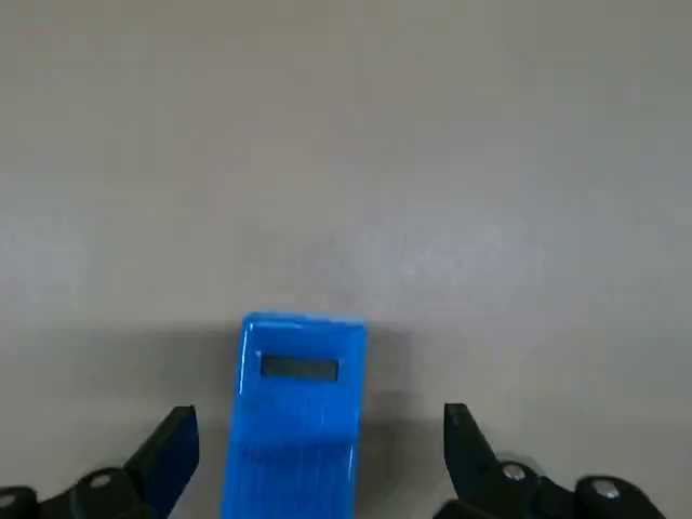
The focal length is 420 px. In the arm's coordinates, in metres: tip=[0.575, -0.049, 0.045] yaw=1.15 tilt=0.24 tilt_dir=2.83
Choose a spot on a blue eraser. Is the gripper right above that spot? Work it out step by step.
Blue eraser: at (297, 406)
Where the gripper would land: (325, 405)
Error right in the picture ~ -0.010 m
Error up in the picture ~ 0.001 m
Picture right, in the arm's axes = (cos(yaw), sin(yaw)) = (cos(1.15), sin(1.15)) = (0.408, 0.913)
Picture up, in the arm's axes = (-sin(yaw), cos(yaw)) = (-0.913, 0.408)
Move = error right * picture right + error up * picture up = -0.010 * (0.408, 0.913) + 0.001 * (-0.913, 0.408) = (-0.005, -0.009) m
New position = tip + move = (0.575, -0.049) + (-0.005, -0.009) = (0.570, -0.058) m
Distance to move = sqrt((-0.005)**2 + (-0.009)**2) = 0.010 m
Lined up (within 0.02 m)? 0.010 < 0.02, so yes
